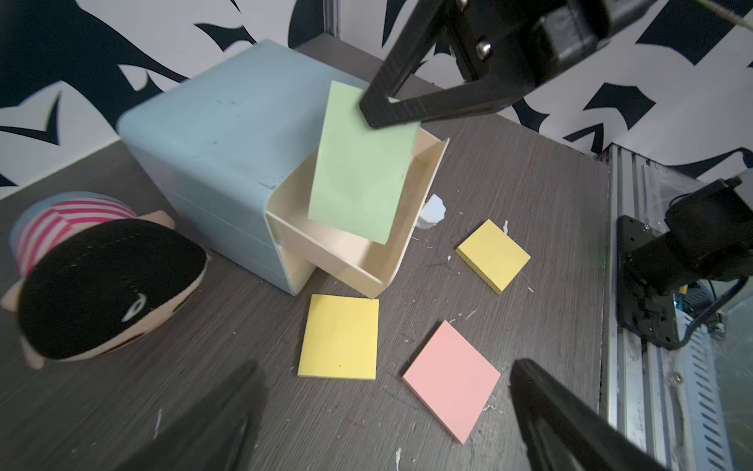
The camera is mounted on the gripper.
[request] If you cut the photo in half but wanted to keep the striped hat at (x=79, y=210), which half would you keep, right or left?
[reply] Left
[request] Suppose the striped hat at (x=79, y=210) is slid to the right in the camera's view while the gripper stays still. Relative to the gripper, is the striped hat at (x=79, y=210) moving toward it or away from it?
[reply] Toward it
